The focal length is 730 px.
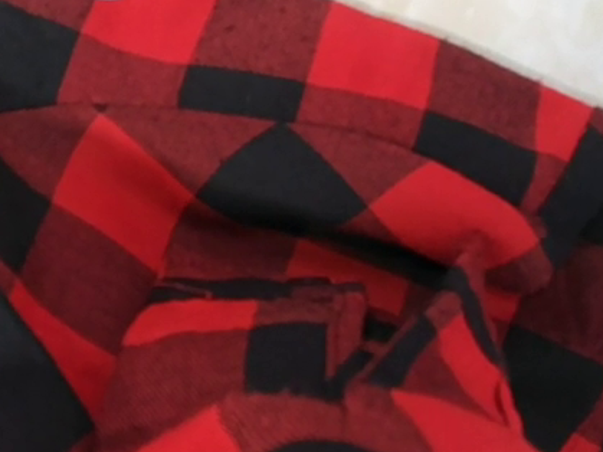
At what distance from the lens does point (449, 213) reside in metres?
0.216

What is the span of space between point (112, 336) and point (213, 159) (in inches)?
2.42

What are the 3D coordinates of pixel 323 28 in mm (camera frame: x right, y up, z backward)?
(7, 64, -234)

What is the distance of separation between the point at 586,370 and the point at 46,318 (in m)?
0.169

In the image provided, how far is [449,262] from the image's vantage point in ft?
0.725

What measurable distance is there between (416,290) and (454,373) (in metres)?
0.076

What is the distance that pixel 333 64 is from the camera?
231 mm

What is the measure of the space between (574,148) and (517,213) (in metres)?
0.032

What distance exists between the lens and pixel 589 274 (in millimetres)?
223

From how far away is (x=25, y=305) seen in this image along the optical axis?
0.202 metres

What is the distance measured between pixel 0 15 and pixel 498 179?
0.547ft

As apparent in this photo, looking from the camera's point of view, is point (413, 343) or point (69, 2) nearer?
point (413, 343)

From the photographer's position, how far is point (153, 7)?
0.233 m

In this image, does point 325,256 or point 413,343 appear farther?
point 325,256

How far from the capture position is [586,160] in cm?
22.6

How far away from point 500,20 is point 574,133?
5.0cm

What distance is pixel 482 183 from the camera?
0.726 ft

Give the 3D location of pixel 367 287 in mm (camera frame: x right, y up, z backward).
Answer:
(21, -19, -230)

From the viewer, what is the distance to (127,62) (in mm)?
229

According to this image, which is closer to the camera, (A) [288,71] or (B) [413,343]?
(B) [413,343]

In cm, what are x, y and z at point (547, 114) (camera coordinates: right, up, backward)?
(8.0, 3.6, -23.2)
